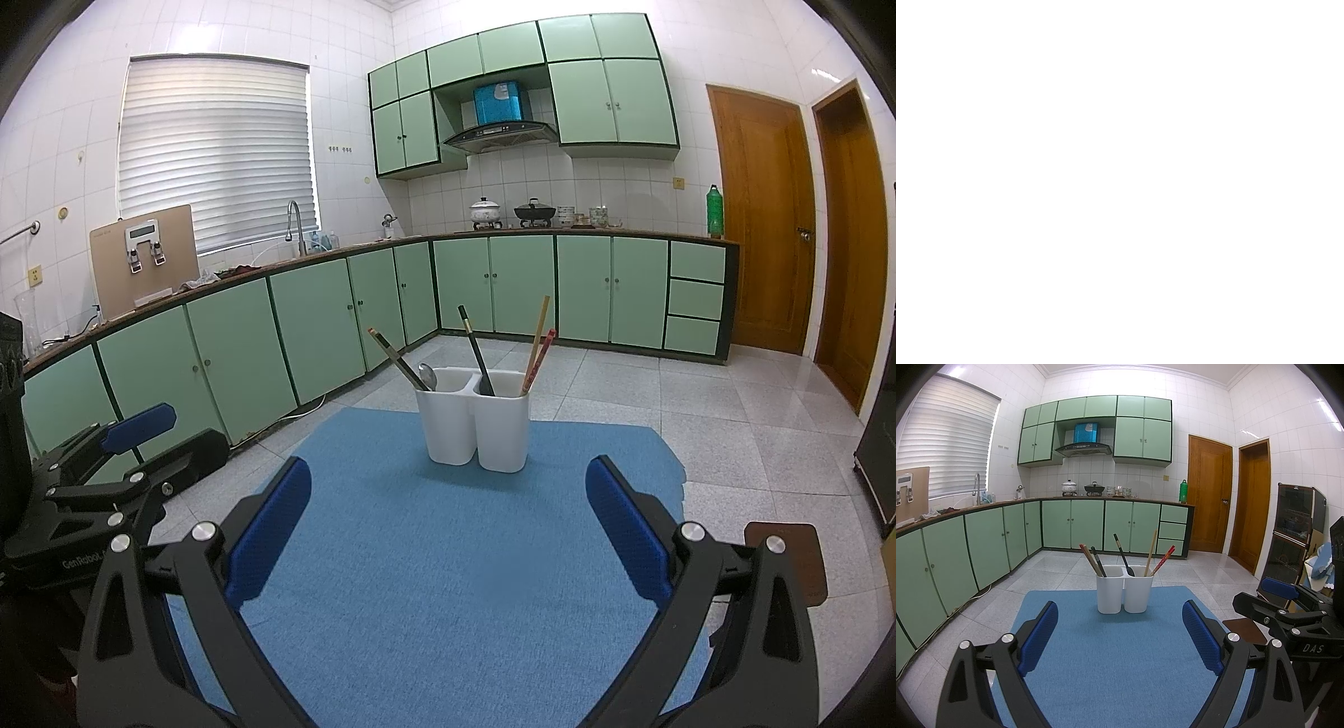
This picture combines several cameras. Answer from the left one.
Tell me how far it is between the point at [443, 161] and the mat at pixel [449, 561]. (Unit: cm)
About 257.1 cm, straight-line.
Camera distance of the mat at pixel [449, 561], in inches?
The camera is 12.8 in from the mat at pixel [449, 561].
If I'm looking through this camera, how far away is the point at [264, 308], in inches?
Estimated at 54.5 in.
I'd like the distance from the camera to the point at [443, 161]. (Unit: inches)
The point at [443, 161] sits about 87.7 in away.
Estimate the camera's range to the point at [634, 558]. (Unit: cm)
Maybe 7.5 cm.
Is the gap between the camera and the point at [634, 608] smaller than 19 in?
yes
